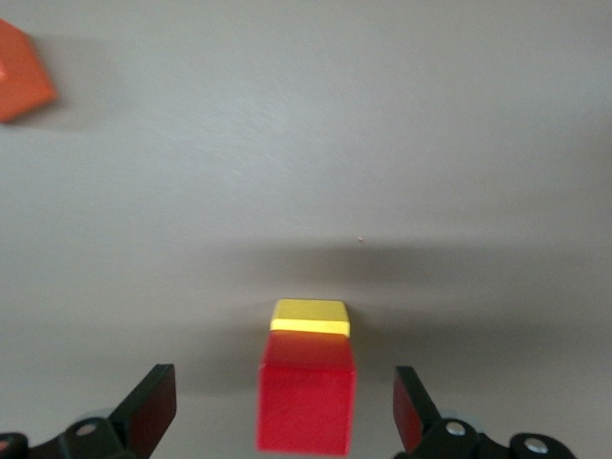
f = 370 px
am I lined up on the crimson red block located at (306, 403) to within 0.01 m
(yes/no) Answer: No.
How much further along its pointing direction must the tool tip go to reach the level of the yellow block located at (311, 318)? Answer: 0.082 m.
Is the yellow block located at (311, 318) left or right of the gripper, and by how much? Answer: 0.012 m right.
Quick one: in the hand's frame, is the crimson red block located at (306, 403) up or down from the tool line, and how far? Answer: 0.030 m down.
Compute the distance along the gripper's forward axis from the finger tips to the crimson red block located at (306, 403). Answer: 0.028 m.
